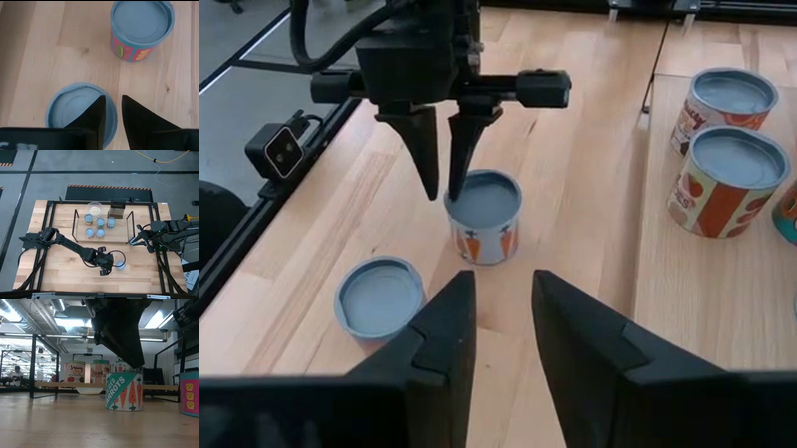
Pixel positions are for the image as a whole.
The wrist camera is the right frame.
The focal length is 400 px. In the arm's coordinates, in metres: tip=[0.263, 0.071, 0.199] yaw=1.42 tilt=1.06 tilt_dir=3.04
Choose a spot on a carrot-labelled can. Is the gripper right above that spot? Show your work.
Carrot-labelled can: pixel (485, 222)
Spot straight below the gripper: (511, 443)
Error right in the image ≈ -0.012 m
Error up in the image ≈ 0.153 m
Image right, in the arm's axes = (cos(yaw), sin(yaw)) = (cos(1.42), sin(1.42)) = (0.150, 0.989)
Image up, in the arm's axes = (-sin(yaw), cos(yaw)) = (-0.989, 0.150)
Move = error right × image right + error up × image up = -0.012 × (0.150, 0.989) + 0.153 × (-0.989, 0.150) = (-0.153, 0.011) m
Target = tip + move = (0.263, 0.071) + (-0.153, 0.011) = (0.110, 0.082) m
Length of the move = √((-0.153)² + 0.011²) = 0.153 m
Lined up (within 0.02 m)? 0.153 ≥ 0.02, so no
